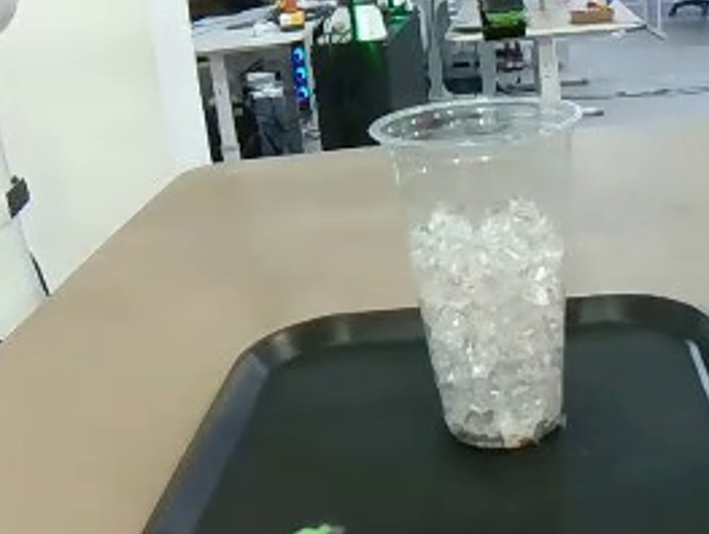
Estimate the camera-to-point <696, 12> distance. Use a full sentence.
Relative to the camera, point <696, 12> sits at a depth of 5.49 m.
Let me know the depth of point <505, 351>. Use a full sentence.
In this image, the depth of point <505, 351> is roughly 0.41 m.
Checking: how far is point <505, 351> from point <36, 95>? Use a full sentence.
Point <36, 95> lies at a distance from point <505, 351> of about 1.72 m.
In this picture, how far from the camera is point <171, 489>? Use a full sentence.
The z-distance from the camera to point <171, 489> is 0.42 m.
